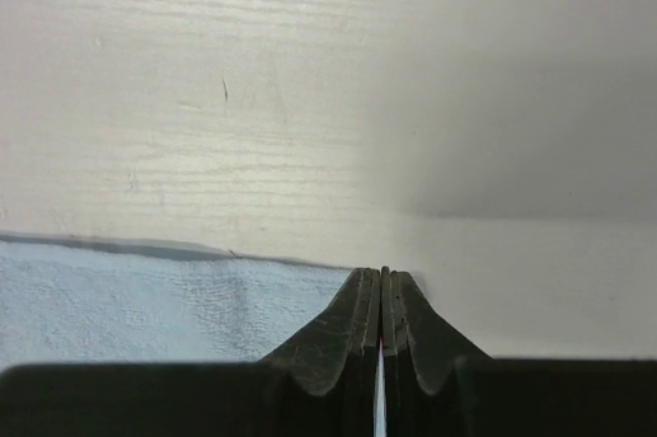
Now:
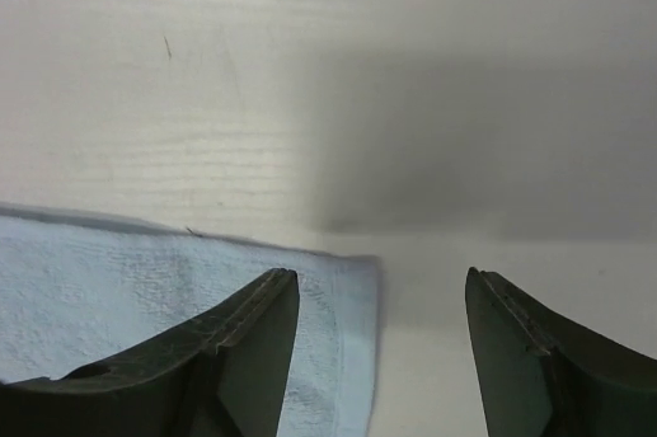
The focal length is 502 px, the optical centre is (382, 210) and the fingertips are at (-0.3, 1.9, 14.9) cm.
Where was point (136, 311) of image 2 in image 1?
[197, 332]
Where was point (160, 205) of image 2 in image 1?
[206, 228]
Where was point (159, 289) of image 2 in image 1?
[218, 310]
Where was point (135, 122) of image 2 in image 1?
[192, 155]
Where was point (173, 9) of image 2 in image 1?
[231, 57]
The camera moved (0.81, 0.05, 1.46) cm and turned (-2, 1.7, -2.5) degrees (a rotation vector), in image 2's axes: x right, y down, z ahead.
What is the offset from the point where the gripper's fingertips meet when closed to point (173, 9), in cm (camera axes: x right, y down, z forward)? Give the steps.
Match in image 1: (231, 57)
Lens distortion: small
With the camera's turn undone = (231, 57) rotated by (2, -1.7, 2.5) degrees = (220, 29)
Disparity in x = 220 − 173 = 47 px
Pixels from centre = 220 − 382 = -162 px
Depth = (focal length × move right − pixels from centre × move ahead) ÷ disparity = (502 × 0.81 − (-162) × 1.46) ÷ 47 = (406.62 − (-236.52)) ÷ 47 = 643.14 ÷ 47 = 13.7 cm
Right of the camera = (x − centre x) × depth ÷ focal length = (173 − 382) × 13.7 ÷ 502 = -5.7 cm
Down from the camera = (y − centre y) × depth ÷ focal length = (9 − 210) × 13.7 ÷ 502 = -5.5 cm
From the fingertips = (right, down, depth) − fingertips = (-5.7, -5.5, 13.7) − (-0.3, 1.9, 14.9) = (-5.4, -7.4, -1.2) cm
Between the fingers? no
